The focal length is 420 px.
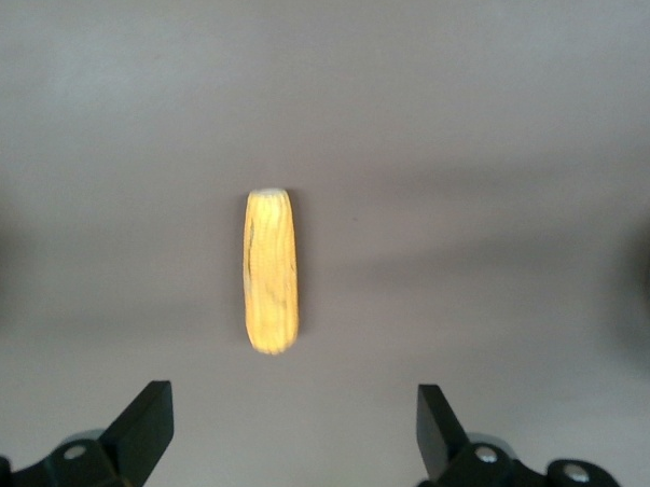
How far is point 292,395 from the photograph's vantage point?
0.457 metres

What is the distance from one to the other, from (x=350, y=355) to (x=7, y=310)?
1.158ft

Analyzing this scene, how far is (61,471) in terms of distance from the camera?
0.098 m

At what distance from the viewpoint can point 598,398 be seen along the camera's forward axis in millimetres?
468

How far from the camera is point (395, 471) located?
0.492 m

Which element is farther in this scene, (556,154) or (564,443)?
(564,443)

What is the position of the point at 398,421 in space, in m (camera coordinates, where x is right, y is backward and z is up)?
(0.083, -0.471, -0.202)

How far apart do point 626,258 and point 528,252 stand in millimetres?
103

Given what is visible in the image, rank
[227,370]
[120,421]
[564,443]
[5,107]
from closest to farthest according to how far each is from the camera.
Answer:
1. [120,421]
2. [5,107]
3. [227,370]
4. [564,443]

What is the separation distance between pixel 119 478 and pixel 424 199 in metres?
0.346

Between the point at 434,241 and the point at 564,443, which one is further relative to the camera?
the point at 564,443

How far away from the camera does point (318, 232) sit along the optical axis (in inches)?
15.83

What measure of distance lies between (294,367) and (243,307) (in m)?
0.088

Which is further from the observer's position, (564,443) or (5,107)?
(564,443)

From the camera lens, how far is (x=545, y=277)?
1.382 feet

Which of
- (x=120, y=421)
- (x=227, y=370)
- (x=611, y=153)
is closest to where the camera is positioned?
(x=120, y=421)

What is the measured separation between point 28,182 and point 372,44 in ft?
1.095

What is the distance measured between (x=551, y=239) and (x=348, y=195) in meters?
0.206

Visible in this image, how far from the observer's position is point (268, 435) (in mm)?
472

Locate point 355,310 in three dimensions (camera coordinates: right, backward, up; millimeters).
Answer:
(31, -428, -69)

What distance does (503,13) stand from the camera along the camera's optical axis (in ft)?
1.137

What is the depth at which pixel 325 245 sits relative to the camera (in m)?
0.406

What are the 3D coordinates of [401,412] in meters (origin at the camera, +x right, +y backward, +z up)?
(0.086, -0.467, -0.189)
